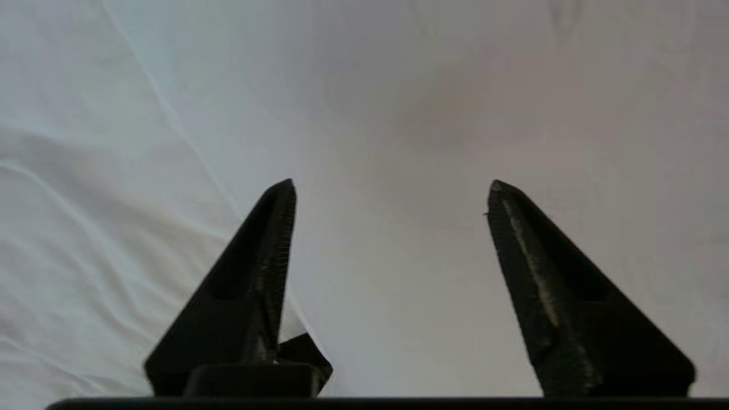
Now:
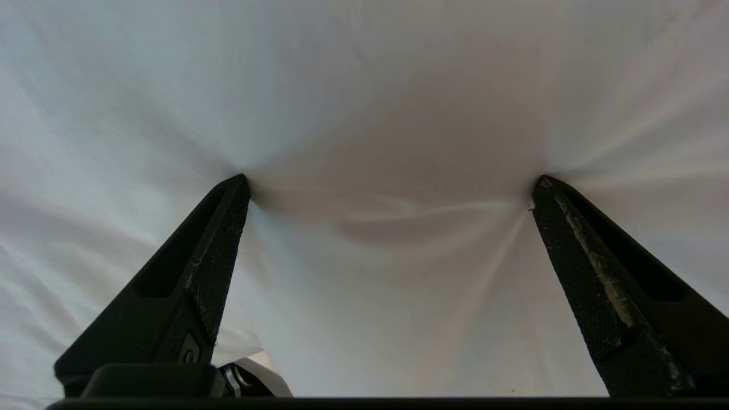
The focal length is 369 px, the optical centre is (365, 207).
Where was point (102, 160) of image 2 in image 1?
[169, 162]
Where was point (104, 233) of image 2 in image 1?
[163, 221]
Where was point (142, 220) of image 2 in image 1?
[194, 210]
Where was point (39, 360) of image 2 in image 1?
[98, 337]
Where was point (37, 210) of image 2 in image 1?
[116, 201]
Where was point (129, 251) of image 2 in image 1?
[181, 237]
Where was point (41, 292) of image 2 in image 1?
[108, 272]
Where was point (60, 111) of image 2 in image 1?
[144, 124]
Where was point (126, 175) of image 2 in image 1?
[186, 173]
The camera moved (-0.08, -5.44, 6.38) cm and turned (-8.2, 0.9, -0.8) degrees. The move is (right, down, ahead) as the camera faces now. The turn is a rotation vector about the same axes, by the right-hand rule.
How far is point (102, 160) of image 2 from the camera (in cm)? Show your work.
Same point in image 1: (169, 162)
Lens distortion: small
Without the rotation = (169, 162) rotated by (8.2, -0.9, 0.8) degrees = (157, 104)
Shift in y = 104 − 160 = -56 px
Pixels from centre = 104 − 207 = -103 px
Depth = (focal length × move down − pixels from centre × move ahead) / shift = (369 × (-5.44) − (-103) × 6.38) / (-56) = (-2007.36 − (-657.14)) / (-56) = -1350.22 / (-56) = 24.1 cm
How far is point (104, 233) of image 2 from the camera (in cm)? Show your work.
Same point in image 1: (163, 221)
Lens distortion: small
Without the rotation = (163, 221) rotated by (8.2, -0.9, 0.8) degrees = (154, 165)
Shift in y = 165 − 233 = -68 px
Pixels from centre = 165 − 207 = -42 px
Depth = (focal length × move down − pixels from centre × move ahead) / shift = (369 × (-5.44) − (-42) × 6.38) / (-68) = (-2007.36 − (-267.96)) / (-68) = -1739.4 / (-68) = 25.6 cm
